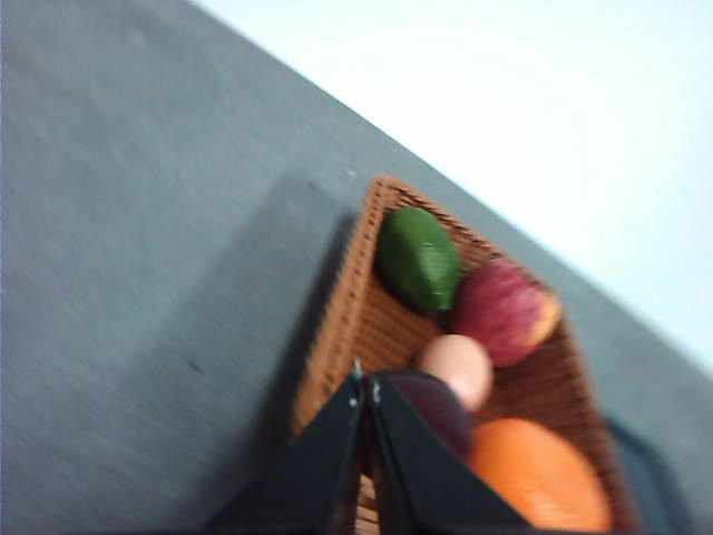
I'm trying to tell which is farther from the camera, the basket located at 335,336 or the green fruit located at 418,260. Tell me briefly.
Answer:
It's the green fruit.
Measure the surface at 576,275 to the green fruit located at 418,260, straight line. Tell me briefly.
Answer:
The distance is about 19.6 inches.
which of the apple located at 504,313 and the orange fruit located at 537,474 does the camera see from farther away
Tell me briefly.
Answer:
The apple is more distant.
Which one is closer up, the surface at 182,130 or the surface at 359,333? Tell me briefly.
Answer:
It's the surface at 359,333.
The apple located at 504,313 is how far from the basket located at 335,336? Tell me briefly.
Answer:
It's about 6.6 inches.
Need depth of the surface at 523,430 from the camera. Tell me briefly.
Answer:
10.0 inches from the camera.
